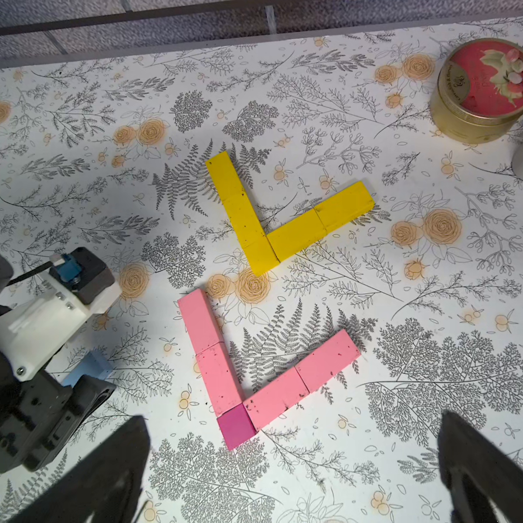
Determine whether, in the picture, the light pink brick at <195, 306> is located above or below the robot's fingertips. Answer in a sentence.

In the picture, the light pink brick at <195, 306> is above the robot's fingertips.

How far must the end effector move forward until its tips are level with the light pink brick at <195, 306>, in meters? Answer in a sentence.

Counting only the direction the gripper points, the light pink brick at <195, 306> is ahead of the jaw tips by 0.204 m.

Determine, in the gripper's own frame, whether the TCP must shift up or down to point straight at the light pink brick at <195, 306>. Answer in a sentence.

To aim directly at the light pink brick at <195, 306>, the end effector must shift, in its own frame, down.

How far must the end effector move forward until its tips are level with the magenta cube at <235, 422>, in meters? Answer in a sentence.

Counting only the direction the gripper points, the magenta cube at <235, 422> is ahead of the jaw tips by 0.128 m.

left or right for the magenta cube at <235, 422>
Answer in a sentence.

The magenta cube at <235, 422> lies to the gripper's left.

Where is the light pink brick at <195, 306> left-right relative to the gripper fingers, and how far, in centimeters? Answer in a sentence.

The left-right offset of the light pink brick at <195, 306> with respect to the end effector is 10.6 cm to the left.

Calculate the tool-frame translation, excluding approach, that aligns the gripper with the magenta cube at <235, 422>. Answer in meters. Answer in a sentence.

In the end effector's frame, pointing the fingers straight at the magenta cube at <235, 422> calls for a shift of 0.055 m to the left and 0.167 m down.

